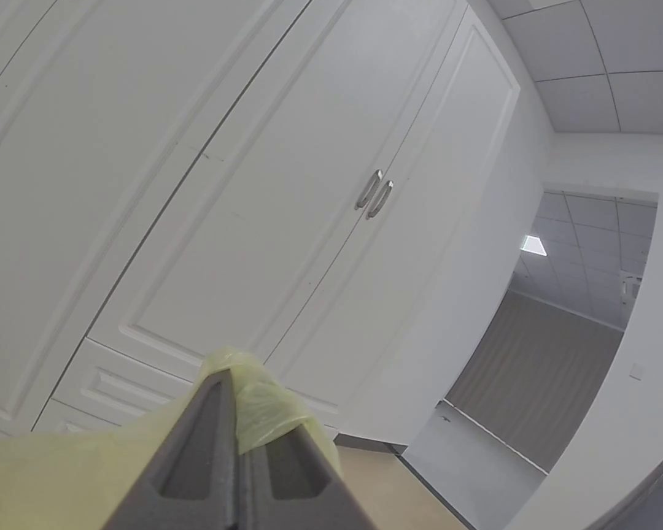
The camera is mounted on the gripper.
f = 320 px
Prompt: please estimate depth for the spot at (476, 441)
Response: 509.0 cm

Prompt: Camera-to-spot at (522, 268) range?
Response: 584.3 cm

Prompt: How far does the camera sit from the spot at (139, 26)?
Response: 39.3 cm

Prompt: So how far away from us is the spot at (149, 225) in this picture?
Response: 51.7 cm

Prompt: The spot at (90, 184) is how far from the camera?
Response: 43.5 cm

